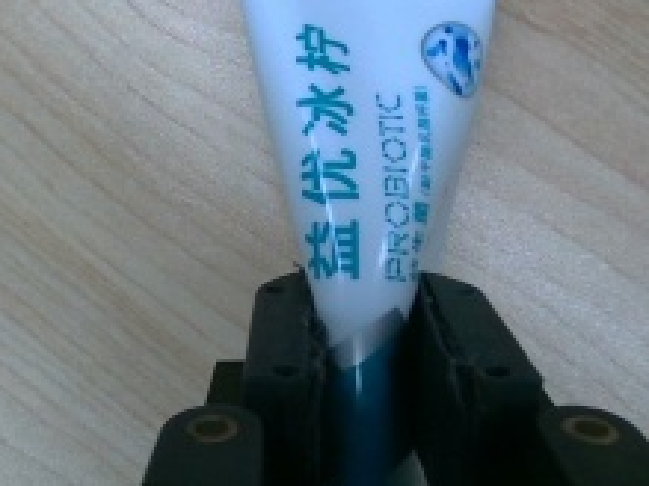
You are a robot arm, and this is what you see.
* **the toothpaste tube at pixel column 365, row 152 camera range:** 9 cm
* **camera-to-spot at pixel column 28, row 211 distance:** 12 cm
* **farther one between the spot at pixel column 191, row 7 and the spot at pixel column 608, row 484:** the spot at pixel column 191, row 7
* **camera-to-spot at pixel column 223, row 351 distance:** 12 cm
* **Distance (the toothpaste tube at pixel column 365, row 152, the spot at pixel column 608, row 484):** 5 cm
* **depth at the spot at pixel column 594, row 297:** 12 cm
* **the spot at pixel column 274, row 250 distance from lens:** 12 cm
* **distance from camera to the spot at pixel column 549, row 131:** 12 cm
